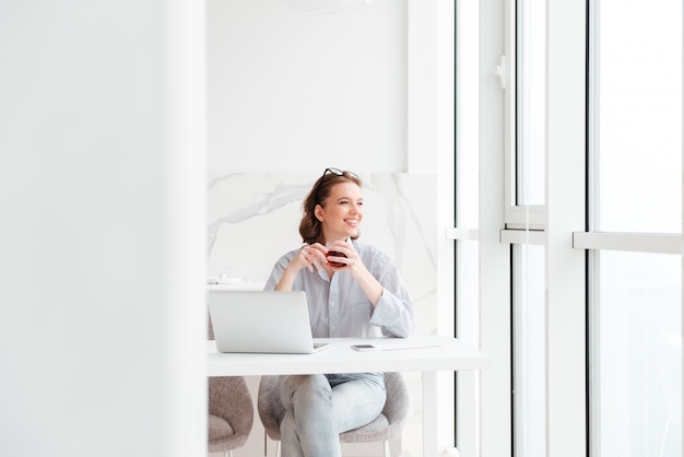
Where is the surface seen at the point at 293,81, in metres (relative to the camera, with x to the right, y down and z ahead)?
(-0.27, -0.81, 4.06)

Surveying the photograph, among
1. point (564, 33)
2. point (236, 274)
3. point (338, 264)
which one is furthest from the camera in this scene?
point (236, 274)

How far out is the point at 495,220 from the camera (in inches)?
124

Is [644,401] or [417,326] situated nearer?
[644,401]

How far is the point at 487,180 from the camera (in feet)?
10.3

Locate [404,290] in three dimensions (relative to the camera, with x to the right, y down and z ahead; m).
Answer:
(0.25, 0.25, 2.91)

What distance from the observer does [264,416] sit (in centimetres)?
285

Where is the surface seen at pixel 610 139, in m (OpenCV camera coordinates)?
(0.79, -0.26, 2.17)

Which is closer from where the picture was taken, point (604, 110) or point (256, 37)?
point (604, 110)

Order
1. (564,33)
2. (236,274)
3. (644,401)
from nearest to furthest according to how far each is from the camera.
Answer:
(644,401), (564,33), (236,274)

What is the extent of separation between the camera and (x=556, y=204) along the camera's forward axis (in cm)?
233

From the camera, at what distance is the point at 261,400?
9.41 feet

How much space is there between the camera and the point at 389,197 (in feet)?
13.3

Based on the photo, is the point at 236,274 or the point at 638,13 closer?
the point at 638,13

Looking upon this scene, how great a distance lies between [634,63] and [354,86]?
227 cm

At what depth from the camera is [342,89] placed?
13.5 feet

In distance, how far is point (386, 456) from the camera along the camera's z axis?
288cm

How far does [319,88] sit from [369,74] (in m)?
0.29

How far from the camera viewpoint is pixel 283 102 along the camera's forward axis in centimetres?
406

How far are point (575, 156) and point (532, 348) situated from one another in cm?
91

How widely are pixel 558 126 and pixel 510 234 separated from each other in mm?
783

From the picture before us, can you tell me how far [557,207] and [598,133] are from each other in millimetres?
257

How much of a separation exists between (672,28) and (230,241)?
8.63ft
